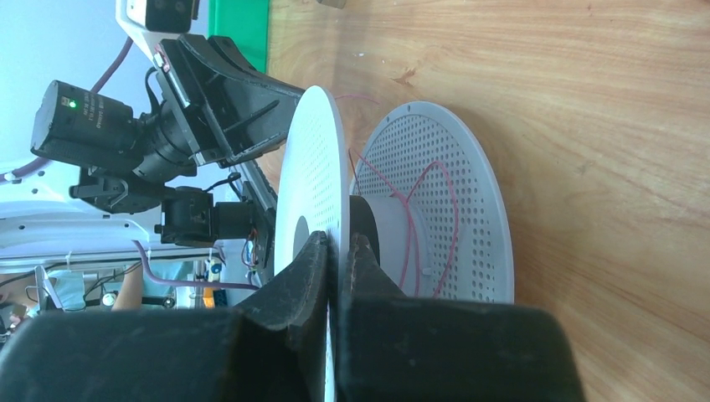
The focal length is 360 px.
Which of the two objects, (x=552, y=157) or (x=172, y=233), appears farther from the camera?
(x=172, y=233)

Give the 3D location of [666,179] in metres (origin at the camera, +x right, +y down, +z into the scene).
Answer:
(0.105, -0.006, 0.119)

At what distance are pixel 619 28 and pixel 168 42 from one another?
0.270 meters

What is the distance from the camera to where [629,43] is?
0.128 meters

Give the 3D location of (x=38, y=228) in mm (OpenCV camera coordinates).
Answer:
(-397, 37, 452)

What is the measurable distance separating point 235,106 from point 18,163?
0.866ft

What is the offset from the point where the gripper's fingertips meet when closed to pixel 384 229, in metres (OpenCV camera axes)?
(0.025, -0.001, 0.052)

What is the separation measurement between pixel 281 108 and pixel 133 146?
14.9 centimetres

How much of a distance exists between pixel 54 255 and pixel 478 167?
36.87 inches

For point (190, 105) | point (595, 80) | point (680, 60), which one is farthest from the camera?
point (190, 105)

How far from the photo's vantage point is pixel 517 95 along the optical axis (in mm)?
169

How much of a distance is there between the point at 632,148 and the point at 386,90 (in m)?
0.172

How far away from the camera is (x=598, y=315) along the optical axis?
0.137 metres

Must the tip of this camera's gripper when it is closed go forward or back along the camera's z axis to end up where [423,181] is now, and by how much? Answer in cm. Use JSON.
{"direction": "forward", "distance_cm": 5.5}

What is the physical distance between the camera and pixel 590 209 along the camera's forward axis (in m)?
0.140

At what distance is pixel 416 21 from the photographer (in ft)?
0.777

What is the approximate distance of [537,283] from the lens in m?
0.160

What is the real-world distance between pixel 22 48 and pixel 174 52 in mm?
593

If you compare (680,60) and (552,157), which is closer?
(680,60)

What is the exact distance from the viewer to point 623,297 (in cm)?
13.0

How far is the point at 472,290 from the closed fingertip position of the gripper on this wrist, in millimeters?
67

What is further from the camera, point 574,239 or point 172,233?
point 172,233

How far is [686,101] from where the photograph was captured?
0.374 feet

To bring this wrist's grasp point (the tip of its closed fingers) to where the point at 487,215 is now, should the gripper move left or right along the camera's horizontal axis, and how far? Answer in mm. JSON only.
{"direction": "right", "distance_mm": 65}

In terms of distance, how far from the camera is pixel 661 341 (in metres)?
0.120

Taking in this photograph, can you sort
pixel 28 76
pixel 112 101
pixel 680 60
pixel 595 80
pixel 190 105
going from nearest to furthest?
pixel 680 60 → pixel 595 80 → pixel 190 105 → pixel 112 101 → pixel 28 76

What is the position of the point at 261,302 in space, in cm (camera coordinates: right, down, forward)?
(-2.0, 2.3, 7.8)
